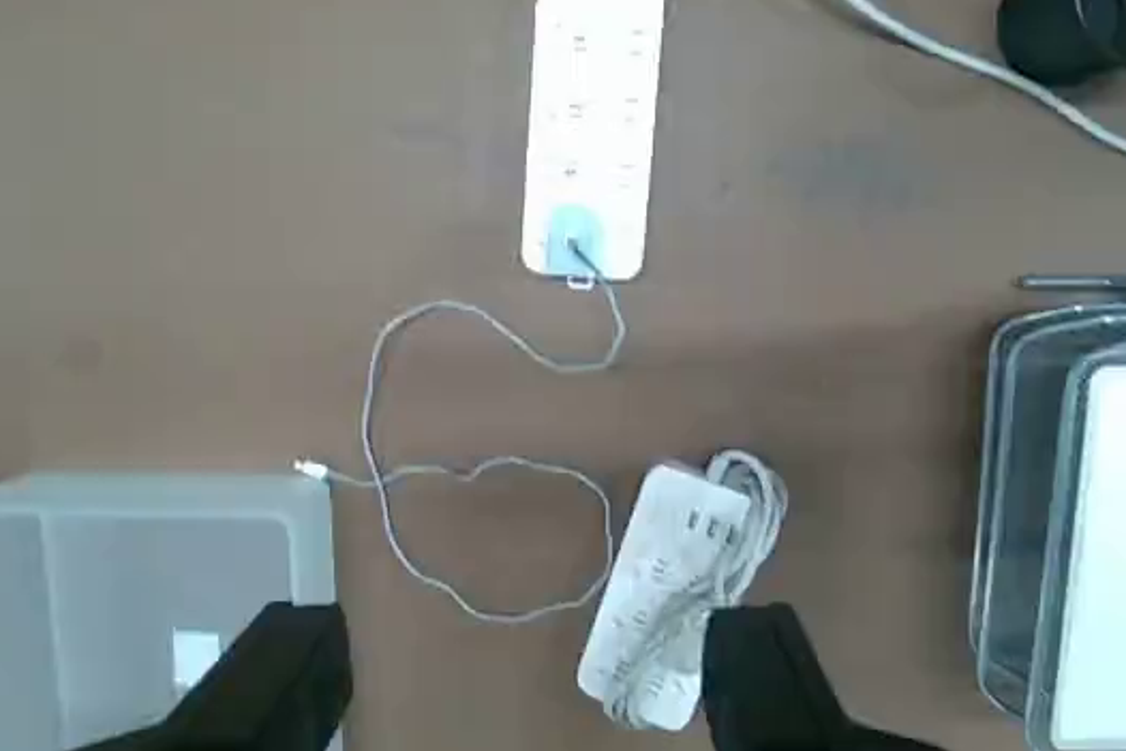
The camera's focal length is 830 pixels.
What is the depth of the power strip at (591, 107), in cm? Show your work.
Real span ≈ 7.9 cm
Edge pixels: (532, 104), (653, 111)
Span in pixels = √((653 − 532)² + (111 − 104)²) = 121 px
Distance from the camera = focal length × real span / span in pixels = 830 × 7.9 / 121 = 54.2 cm
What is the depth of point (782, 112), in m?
0.555
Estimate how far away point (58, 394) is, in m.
0.593
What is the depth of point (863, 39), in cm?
54.6
